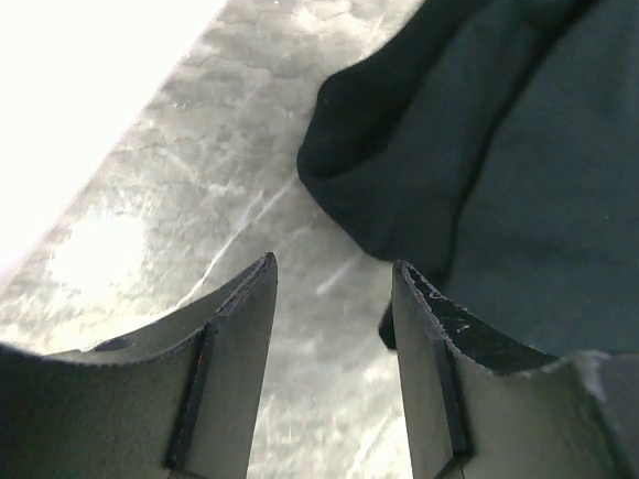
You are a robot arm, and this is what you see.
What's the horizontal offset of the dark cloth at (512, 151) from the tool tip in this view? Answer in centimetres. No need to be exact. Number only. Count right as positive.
8
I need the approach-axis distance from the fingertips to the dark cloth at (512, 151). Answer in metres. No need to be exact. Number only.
0.06
